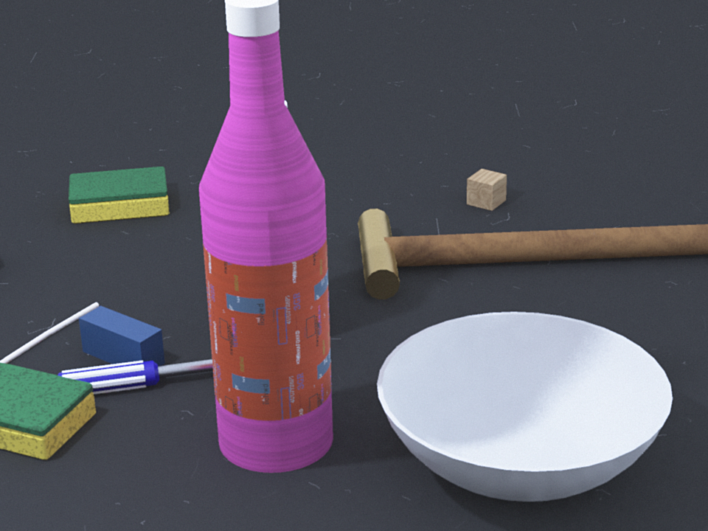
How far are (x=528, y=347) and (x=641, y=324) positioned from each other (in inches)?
5.42

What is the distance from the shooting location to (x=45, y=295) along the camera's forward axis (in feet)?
3.666

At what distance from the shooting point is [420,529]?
2.781 ft

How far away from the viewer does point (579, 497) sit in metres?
0.872

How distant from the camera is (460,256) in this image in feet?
3.722

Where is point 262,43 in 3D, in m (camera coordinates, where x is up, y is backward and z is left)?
(0.126, -0.793, 0.052)

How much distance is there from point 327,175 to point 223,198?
1.635 feet

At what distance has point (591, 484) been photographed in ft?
2.715

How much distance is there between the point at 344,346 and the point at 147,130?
476 millimetres

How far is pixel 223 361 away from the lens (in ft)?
2.877

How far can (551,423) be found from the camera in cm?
93.6

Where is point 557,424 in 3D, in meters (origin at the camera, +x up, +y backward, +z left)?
(-0.106, -0.935, -0.136)

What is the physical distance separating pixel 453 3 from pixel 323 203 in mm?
990

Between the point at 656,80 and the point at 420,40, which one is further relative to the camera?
the point at 420,40

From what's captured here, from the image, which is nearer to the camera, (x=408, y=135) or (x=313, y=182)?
(x=313, y=182)

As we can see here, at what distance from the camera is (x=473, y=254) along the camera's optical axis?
1134 millimetres

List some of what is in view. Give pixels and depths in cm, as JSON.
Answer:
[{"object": "hammer", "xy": [511, 247], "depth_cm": 113.4}, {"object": "bottle", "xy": [265, 263], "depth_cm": 83.1}]

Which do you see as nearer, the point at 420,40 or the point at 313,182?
the point at 313,182
